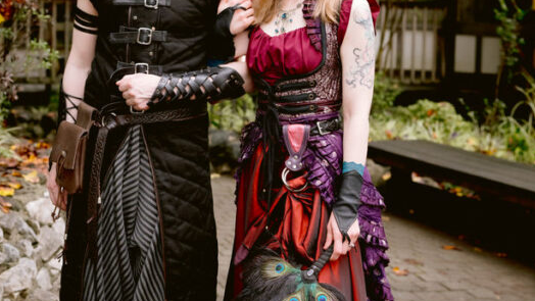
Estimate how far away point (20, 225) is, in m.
4.480
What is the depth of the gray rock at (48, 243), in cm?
471.9
